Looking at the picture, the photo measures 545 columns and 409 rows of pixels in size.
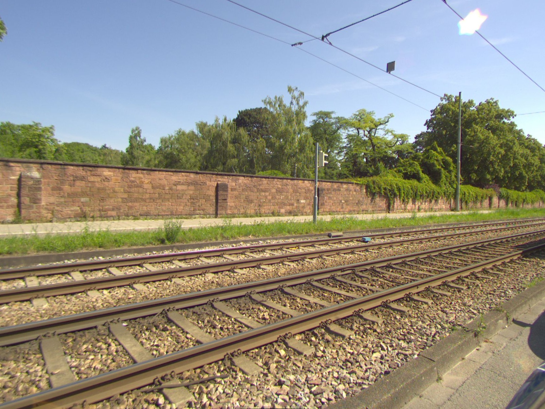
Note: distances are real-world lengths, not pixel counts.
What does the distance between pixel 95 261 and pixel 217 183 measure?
9.52 meters

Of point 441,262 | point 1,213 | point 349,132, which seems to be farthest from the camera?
point 349,132

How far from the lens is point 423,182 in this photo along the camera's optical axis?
2905cm

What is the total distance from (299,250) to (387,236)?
16.2 ft

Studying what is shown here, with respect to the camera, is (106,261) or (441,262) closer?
(106,261)

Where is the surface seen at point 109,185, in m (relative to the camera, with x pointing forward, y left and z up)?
(12.94, 6.23, 0.68)

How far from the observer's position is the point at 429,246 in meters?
10.4

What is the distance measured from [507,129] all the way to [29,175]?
6186cm

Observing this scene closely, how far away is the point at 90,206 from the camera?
41.1 ft

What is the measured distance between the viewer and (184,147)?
61.8 meters

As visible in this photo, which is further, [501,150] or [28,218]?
[501,150]

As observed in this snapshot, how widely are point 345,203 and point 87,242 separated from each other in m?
16.9

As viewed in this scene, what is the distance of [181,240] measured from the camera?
29.0 feet

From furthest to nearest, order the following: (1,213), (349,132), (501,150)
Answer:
1. (349,132)
2. (501,150)
3. (1,213)

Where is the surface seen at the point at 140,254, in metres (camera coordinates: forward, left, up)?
(7.86, 3.05, -1.10)

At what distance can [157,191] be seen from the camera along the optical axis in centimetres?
1411

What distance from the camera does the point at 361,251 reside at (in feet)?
30.6

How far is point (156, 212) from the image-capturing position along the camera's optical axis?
14.1 metres

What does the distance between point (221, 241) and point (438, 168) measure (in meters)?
27.5

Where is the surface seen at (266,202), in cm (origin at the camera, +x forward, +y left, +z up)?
(1785, 30, 11)

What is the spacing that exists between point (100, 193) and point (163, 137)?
5769 centimetres

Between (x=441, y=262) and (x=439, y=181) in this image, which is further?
(x=439, y=181)

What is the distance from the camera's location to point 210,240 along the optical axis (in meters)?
9.30
